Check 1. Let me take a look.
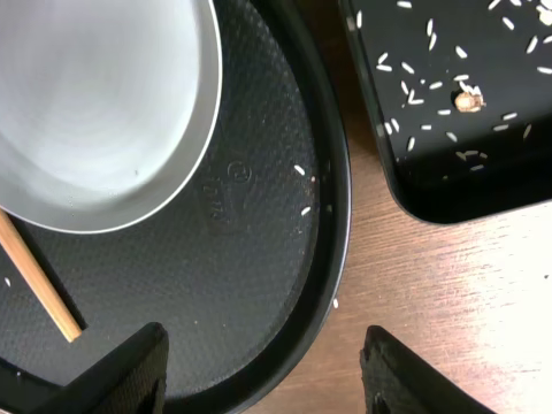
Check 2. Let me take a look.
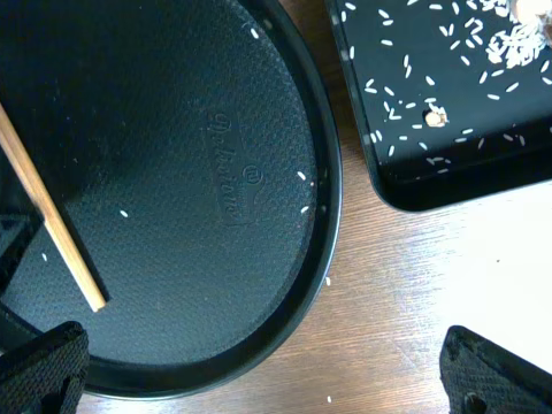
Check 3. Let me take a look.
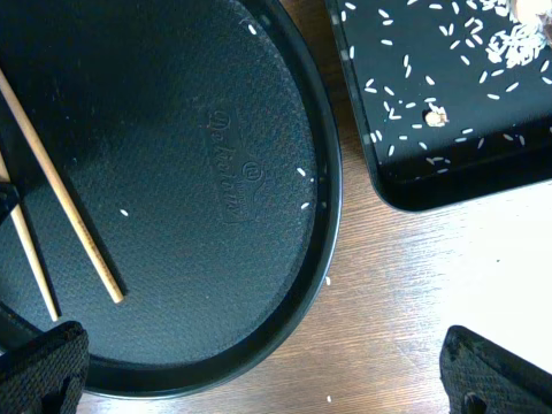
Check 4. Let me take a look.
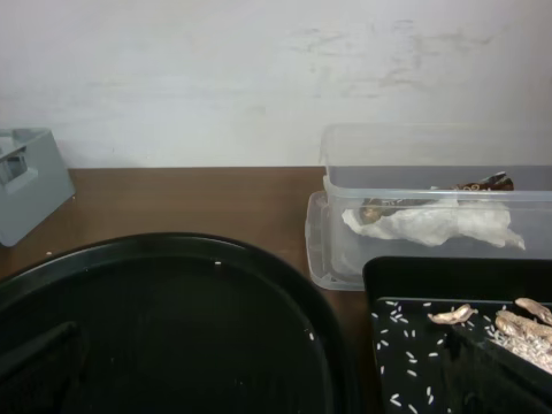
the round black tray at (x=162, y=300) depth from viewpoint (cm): 35
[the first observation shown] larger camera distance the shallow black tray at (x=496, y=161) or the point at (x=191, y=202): point at (x=191, y=202)
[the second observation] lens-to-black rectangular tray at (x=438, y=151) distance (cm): 24
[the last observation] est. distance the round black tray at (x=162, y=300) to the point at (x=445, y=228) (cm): 26
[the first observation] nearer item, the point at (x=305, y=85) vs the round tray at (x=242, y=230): point at (x=305, y=85)
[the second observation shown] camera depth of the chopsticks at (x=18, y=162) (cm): 28
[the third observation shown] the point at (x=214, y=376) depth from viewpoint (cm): 30
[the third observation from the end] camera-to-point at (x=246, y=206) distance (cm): 27
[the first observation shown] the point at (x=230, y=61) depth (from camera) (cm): 19
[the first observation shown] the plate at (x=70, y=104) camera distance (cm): 21
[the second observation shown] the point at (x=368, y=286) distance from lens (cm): 28
